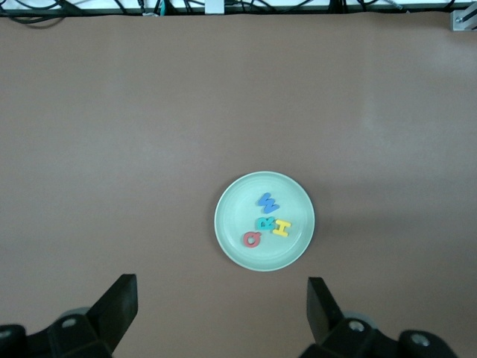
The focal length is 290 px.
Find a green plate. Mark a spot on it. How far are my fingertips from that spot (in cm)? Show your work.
Where the fingertips would meet: pixel (222, 291), depth: about 16.4 cm
Green plate: pixel (239, 210), depth: about 59.1 cm
Ahead = object depth - fingertip depth = 59.1 - 16.4 = 42.7 cm
Right of the fingertips: about 0.8 cm
Down from the fingertips: about -0.4 cm
Total distance = sqrt(ahead^2 + right^2 + down^2) = sqrt(42.7^2 + 0.8^2 + (-0.4)^2) = 42.7 cm
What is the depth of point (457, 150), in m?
0.61
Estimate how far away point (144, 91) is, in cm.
58.3
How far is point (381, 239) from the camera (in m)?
0.61
